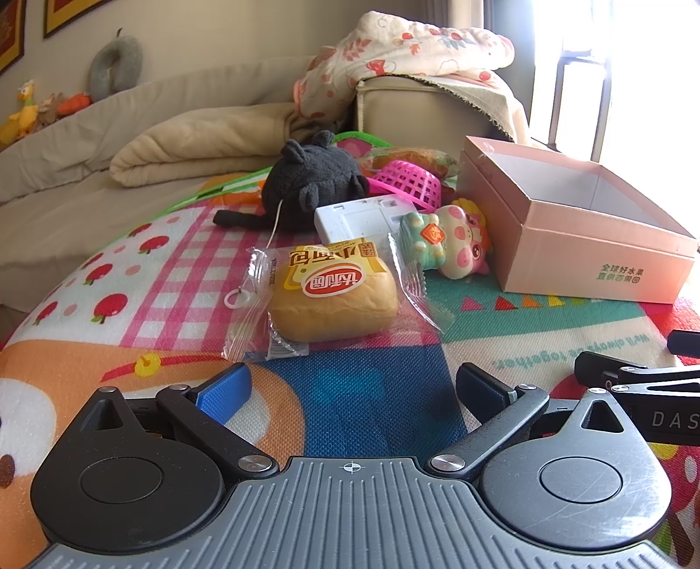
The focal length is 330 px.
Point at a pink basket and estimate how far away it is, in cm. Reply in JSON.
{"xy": [409, 182], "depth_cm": 25.0}
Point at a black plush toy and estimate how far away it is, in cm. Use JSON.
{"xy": [313, 184], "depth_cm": 23.1}
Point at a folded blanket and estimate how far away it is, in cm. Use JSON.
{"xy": [210, 145], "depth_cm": 56.5}
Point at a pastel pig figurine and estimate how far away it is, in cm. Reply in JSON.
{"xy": [455, 241], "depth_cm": 20.1}
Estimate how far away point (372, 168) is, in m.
0.31
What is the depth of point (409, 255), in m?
0.20
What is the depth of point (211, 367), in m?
0.16
